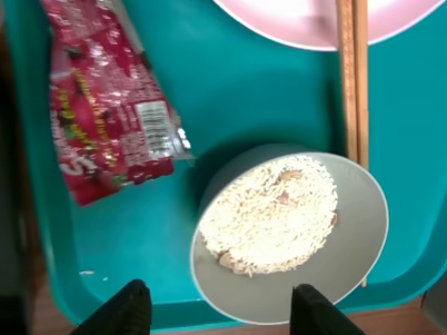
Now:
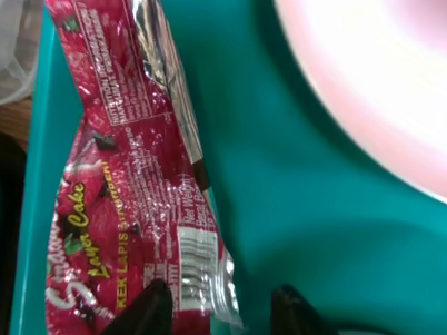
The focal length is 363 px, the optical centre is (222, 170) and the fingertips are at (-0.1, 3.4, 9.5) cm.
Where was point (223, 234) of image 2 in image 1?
[168, 99]
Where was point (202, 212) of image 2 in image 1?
[151, 89]
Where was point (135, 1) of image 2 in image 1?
out of view
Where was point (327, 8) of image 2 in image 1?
out of view
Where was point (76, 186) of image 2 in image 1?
[60, 89]
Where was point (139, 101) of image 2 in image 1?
[94, 18]
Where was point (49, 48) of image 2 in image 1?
out of view
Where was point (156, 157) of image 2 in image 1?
[112, 56]
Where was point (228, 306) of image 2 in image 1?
[182, 148]
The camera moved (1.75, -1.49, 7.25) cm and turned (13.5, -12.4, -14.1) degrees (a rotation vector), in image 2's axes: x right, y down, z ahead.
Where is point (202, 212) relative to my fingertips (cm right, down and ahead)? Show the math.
Same point in image 1: (151, 89)
Lens distortion: small
Without the rotation = (151, 89) rotated by (-13.5, 12.4, 14.1) degrees = (241, 171)
Parallax in y = 171 − 212 = -41 px
Pixels from centre = 171 − 170 = 1 px
Depth = (focal length × move down − pixels from centre × move ahead) / parallax = (363 × (-1.49) − 1 × 7.25) / (-41) = (-540.87 − 7.25) / (-41) = -548.12 / (-41) = 13.4 cm
Right of the camera = (x − centre x) × depth / focal length = (202 − 222) × 13.4 / 363 = -0.7 cm
Down from the camera = (y − centre y) × depth / focal length = (212 − 170) × 13.4 / 363 = 1.6 cm
Offset = (right, down, depth) − fingertips = (-0.7, 1.6, 13.4) − (-0.1, 3.4, 9.5) = (-0.6, -1.8, 3.9) cm
Between the fingers? no
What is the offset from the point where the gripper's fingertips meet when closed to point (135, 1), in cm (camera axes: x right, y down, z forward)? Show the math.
Same point in image 1: out of view, so can't triangulate
Depth by eye ≈ 9.5 cm
Right of the camera = (x − centre x) × depth / focal length = (135 − 222) × 9.5 / 363 = -2.3 cm
Down from the camera = (y − centre y) × depth / focal length = (1 − 170) × 9.5 / 363 = -4.4 cm
Offset = (right, down, depth) − fingertips = (-2.3, -4.4, 9.5) − (-0.1, 3.4, 9.5) = (-2.2, -7.8, 0.0) cm
Between the fingers? no
